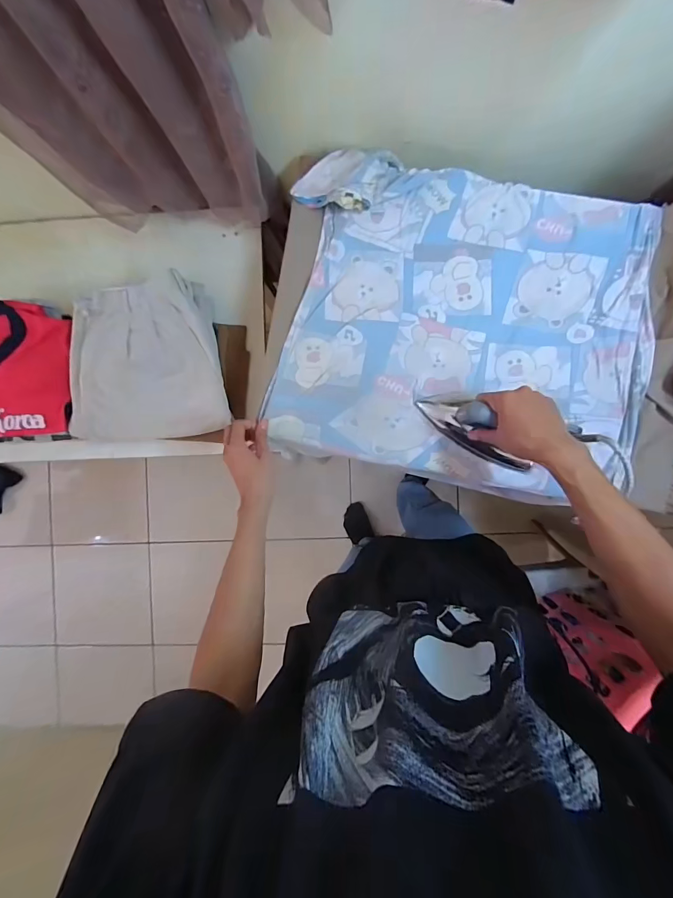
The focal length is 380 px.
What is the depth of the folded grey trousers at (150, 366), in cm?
69.4
